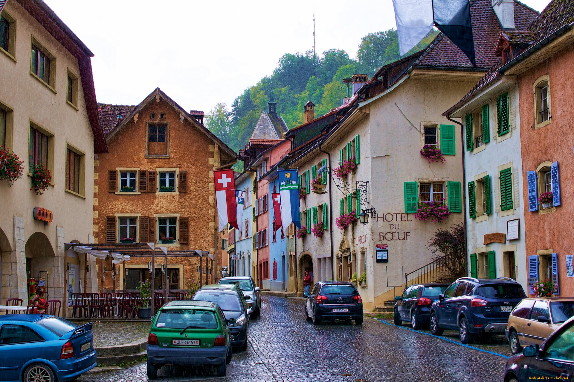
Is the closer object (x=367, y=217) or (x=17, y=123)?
(x=17, y=123)

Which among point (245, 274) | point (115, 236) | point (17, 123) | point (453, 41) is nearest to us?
point (453, 41)

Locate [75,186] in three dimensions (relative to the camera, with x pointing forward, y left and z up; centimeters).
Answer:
(2494, 791, 17)

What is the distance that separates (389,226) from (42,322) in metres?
20.0

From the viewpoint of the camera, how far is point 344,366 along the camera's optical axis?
41.7ft

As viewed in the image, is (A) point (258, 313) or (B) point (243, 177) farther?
(B) point (243, 177)

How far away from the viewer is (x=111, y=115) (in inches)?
1489

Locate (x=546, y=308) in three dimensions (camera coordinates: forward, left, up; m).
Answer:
(12.69, -4.94, -2.24)

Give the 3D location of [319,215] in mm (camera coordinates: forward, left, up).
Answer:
(40000, -1931, -1482)

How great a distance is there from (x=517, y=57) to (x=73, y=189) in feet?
52.6

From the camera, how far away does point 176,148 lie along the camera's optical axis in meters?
35.8

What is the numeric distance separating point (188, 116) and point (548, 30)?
20.3 metres

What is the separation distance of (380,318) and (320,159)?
14820 millimetres

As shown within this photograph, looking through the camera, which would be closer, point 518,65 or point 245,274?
point 518,65

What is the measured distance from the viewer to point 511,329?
46.0 ft

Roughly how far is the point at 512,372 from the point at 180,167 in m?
29.3

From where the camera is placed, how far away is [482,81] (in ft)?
79.6

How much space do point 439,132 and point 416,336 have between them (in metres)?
13.8

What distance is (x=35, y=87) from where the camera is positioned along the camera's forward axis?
2077 cm

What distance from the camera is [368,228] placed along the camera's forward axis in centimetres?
2977

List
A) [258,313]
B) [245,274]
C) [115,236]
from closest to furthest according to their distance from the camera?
[258,313] < [115,236] < [245,274]

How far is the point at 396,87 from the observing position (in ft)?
98.7

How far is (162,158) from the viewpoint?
3566 centimetres
